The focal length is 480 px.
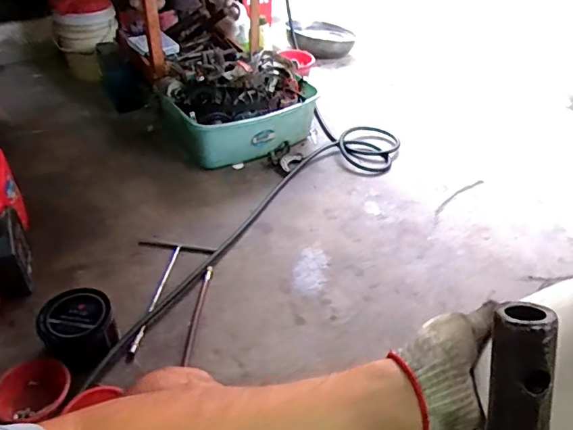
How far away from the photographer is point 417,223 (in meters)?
1.319

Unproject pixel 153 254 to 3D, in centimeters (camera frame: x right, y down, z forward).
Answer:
(-31.8, 9.5, 115.2)

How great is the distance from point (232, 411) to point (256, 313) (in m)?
0.701

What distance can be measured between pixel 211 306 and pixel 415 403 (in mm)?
731

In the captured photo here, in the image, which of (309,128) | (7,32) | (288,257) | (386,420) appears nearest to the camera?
(386,420)

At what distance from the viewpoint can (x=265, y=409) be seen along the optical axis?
0.332 metres

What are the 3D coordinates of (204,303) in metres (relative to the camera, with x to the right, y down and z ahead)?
(-0.177, 0.190, 1.034)

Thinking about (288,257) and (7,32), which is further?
(7,32)

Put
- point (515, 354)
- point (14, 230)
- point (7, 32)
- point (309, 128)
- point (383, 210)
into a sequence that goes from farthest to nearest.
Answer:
point (7, 32), point (309, 128), point (383, 210), point (14, 230), point (515, 354)

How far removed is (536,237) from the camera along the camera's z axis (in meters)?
1.292

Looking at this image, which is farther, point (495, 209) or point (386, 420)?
point (495, 209)

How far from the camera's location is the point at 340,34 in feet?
7.589

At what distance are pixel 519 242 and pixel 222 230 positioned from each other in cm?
77.8

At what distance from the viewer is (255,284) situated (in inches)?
42.81

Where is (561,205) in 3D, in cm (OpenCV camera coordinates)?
(86.5, -3.1, 151.3)

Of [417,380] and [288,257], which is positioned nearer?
[417,380]

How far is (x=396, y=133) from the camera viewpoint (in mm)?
1683

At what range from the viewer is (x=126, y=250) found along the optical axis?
1.154 meters

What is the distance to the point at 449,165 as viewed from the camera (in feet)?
5.111

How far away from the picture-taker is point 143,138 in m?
1.490

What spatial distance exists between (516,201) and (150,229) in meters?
1.061

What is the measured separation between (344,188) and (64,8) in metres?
1.139

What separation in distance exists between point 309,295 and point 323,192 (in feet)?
1.325
